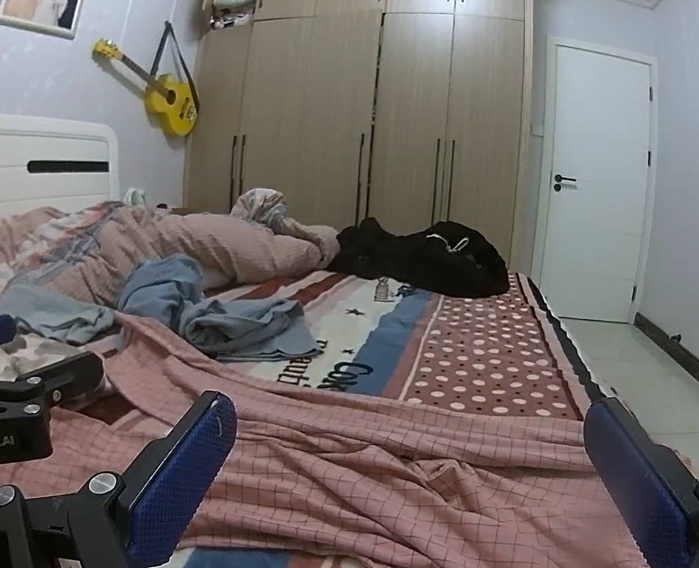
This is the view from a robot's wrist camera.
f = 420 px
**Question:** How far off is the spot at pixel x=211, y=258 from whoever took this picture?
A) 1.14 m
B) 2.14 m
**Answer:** A) 1.14 m

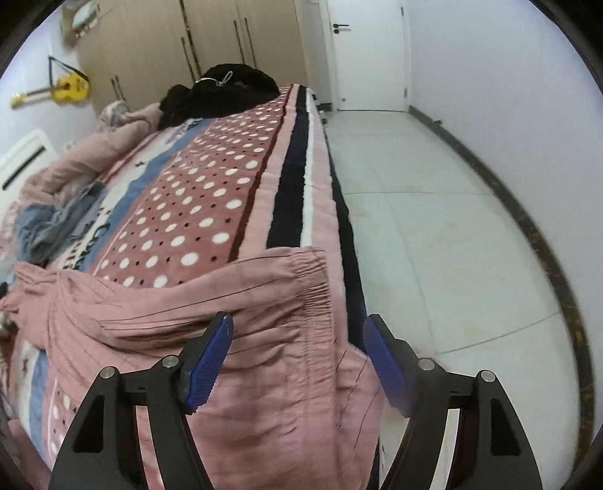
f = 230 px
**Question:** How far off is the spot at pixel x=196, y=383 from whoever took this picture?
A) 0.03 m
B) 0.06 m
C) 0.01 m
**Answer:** B) 0.06 m

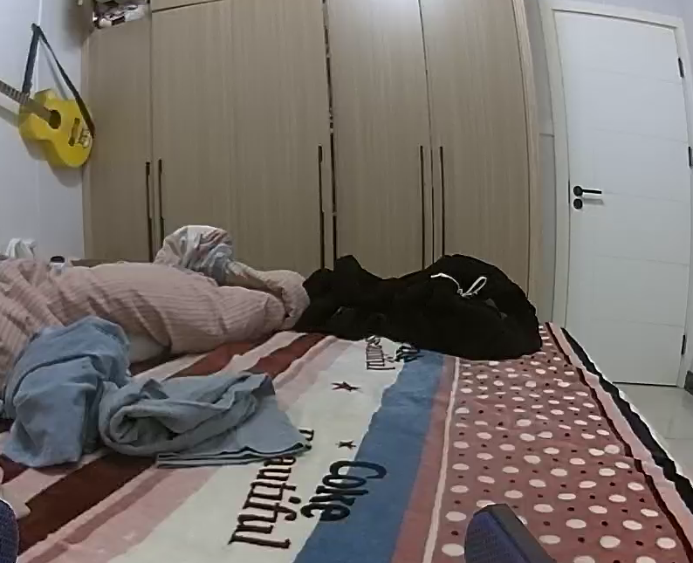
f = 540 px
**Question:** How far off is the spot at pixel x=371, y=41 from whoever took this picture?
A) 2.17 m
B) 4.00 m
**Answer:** A) 2.17 m

